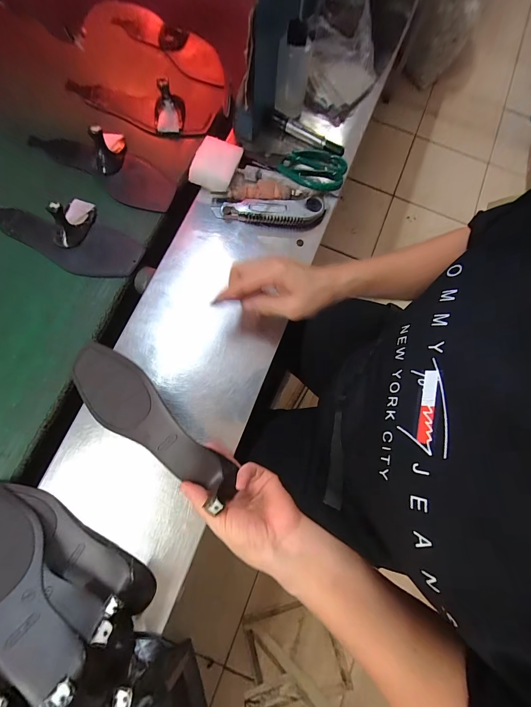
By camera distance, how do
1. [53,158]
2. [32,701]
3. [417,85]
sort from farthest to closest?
[417,85] → [53,158] → [32,701]

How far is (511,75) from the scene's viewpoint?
143.5 cm

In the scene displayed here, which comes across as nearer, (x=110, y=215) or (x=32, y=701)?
(x=32, y=701)

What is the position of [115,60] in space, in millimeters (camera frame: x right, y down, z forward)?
(-341, -667, 677)

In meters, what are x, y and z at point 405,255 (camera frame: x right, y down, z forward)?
(0.167, -0.117, 0.354)

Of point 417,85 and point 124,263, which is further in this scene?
point 417,85

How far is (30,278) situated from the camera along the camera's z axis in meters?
0.423

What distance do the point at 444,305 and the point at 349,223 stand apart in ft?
4.137

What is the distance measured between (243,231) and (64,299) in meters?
0.272

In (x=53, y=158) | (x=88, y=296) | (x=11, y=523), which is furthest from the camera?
(x=53, y=158)

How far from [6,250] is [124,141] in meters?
0.253

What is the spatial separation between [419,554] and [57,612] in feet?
1.080

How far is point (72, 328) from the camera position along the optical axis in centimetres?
41.1

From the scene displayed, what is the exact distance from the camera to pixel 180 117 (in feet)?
1.693

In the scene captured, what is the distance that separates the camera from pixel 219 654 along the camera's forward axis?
3.180 feet

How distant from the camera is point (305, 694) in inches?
27.91

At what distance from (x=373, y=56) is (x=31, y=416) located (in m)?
0.705

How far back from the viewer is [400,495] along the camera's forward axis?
8.34 inches

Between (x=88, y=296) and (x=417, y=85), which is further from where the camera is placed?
(x=417, y=85)

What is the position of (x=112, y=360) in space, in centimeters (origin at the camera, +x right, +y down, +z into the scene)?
(-16.2, 0.8, 31.5)

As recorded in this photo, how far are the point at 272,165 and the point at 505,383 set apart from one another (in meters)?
0.433

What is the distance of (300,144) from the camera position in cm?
48.4

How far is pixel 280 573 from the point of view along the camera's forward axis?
0.265 m
